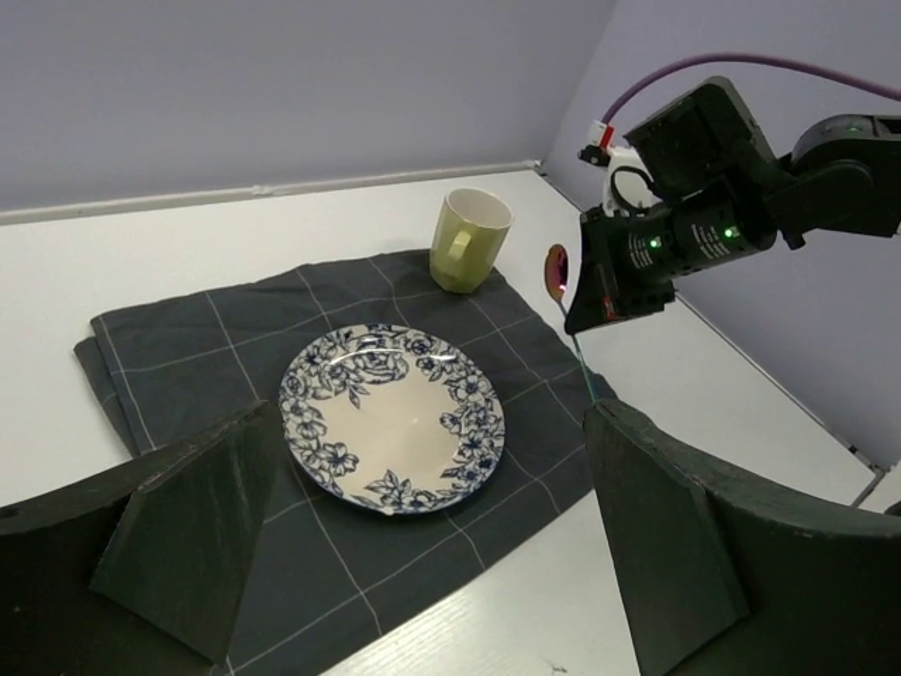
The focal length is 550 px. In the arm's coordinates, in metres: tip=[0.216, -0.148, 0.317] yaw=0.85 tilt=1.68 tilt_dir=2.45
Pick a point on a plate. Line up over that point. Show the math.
Plate: at (392, 418)
Going straight down, the gripper lands: below the image
Gap right in the image ~ 0.030 m
Gap up in the image ~ 0.230 m
Image right, in the arm's axes = (cos(yaw), sin(yaw)) = (cos(0.85), sin(0.85)) = (0.660, 0.751)
Image up, in the arm's axes = (-sin(yaw), cos(yaw)) = (-0.751, 0.660)
Move = gap right * image right + gap up * image up = 0.030 * (0.660, 0.751) + 0.230 * (-0.751, 0.660) = (-0.153, 0.174) m
Goal = tip + move = (0.216, -0.148) + (-0.153, 0.174) = (0.063, 0.026) m
Distance to move = sqrt((-0.153)**2 + 0.174**2) = 0.232 m
Lined up before the move (within 0.02 m)? 0.232 >= 0.02, so no
